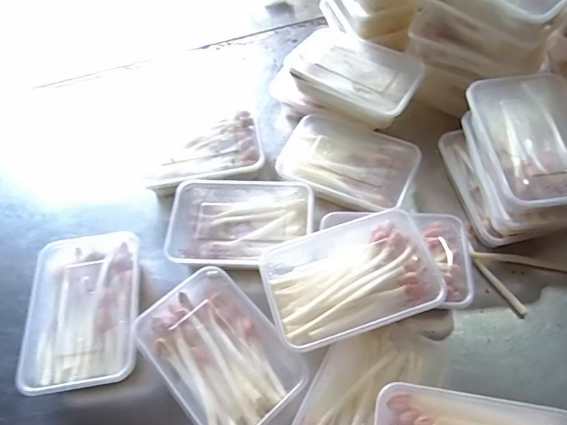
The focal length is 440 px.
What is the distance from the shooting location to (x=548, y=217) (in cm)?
44.7

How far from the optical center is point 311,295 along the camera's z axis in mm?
424

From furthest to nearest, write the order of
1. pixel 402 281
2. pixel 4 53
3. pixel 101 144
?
pixel 4 53 > pixel 101 144 > pixel 402 281

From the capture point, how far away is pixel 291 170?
547 mm

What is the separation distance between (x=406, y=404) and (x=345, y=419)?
0.07m

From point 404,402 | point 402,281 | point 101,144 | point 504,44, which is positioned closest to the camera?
point 404,402

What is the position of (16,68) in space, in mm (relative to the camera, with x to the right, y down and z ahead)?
(-433, -235, 749)

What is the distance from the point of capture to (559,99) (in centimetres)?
45.3

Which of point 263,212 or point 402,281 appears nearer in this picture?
point 402,281

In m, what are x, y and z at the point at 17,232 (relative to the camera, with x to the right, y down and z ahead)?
(-0.329, 0.025, 0.571)

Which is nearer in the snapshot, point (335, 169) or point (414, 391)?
point (414, 391)

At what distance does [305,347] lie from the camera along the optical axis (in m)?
0.40

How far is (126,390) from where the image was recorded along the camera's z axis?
46.8 centimetres

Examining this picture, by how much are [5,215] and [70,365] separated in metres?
0.24

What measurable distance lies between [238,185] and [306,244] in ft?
0.42

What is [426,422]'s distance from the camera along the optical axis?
1.130 ft

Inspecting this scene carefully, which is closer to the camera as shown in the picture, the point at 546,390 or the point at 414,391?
the point at 414,391

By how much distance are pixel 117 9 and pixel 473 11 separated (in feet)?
2.10

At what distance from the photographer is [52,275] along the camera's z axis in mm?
500

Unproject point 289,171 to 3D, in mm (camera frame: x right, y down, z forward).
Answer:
(9, -51, 547)

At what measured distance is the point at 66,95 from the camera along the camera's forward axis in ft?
2.19

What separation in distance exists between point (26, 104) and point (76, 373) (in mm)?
408

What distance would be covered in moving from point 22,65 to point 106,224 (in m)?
0.38
